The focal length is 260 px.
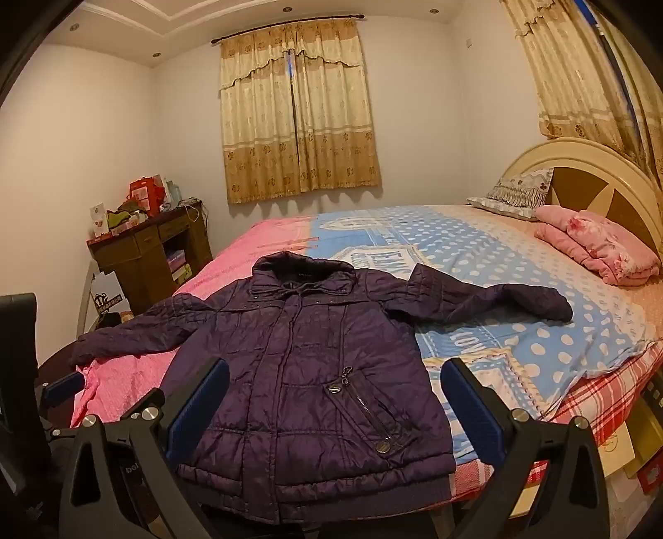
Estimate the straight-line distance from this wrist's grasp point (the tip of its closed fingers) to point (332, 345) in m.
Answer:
0.275

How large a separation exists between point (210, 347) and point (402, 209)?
4.458ft

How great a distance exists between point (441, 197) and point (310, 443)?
8.179 ft

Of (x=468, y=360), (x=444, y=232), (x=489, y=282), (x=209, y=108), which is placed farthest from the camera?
(x=209, y=108)

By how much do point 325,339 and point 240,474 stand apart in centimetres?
25.2

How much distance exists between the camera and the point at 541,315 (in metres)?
0.375

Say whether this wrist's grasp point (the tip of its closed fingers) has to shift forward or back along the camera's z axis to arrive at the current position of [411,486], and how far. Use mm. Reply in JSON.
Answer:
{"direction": "forward", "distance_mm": 62}

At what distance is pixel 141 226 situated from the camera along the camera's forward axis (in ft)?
4.332

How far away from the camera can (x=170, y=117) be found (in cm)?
178.0

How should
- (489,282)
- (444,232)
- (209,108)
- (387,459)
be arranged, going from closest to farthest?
1. (387,459)
2. (489,282)
3. (444,232)
4. (209,108)

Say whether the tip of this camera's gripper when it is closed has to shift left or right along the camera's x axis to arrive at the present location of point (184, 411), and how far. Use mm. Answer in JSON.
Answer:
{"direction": "left", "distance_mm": 52}

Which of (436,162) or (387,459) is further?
(436,162)

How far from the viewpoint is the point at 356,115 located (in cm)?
190.6

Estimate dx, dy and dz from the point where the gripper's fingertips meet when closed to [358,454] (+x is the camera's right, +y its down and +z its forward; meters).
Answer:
(0.026, 0.149, 0.105)

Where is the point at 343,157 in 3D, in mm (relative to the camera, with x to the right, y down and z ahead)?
(81, -1142, 2066)

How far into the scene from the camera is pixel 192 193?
2.152m

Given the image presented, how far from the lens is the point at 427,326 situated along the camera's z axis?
0.428 meters

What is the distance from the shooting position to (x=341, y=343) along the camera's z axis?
0.400 metres

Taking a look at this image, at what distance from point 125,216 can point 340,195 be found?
1.848m

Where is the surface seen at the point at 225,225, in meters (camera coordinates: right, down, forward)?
(-1.083, -0.597, 2.323)

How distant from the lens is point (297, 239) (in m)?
1.044

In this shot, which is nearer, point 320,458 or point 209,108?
point 320,458

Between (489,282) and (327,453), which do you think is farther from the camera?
(489,282)

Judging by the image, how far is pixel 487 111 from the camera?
1.521 meters

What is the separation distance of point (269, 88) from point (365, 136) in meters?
1.015

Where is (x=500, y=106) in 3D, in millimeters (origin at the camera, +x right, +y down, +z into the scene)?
(1352, -1455, 1330)

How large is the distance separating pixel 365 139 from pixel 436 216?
4.071 ft
